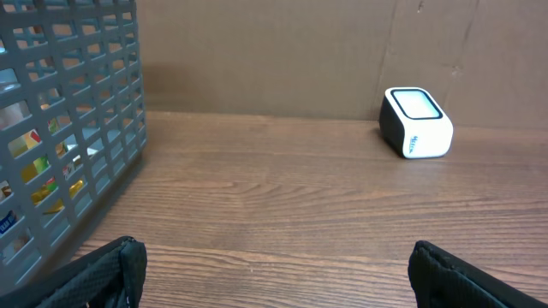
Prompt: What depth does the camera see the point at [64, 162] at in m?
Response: 0.240 meters.

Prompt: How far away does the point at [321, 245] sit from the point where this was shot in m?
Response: 0.310 meters.

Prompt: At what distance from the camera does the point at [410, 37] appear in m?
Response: 0.531 meters.

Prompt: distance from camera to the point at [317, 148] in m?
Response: 0.502 meters.

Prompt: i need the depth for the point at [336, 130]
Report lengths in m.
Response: 0.568 meters.

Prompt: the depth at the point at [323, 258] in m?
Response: 0.295 meters.

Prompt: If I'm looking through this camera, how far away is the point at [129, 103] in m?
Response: 0.363 meters.

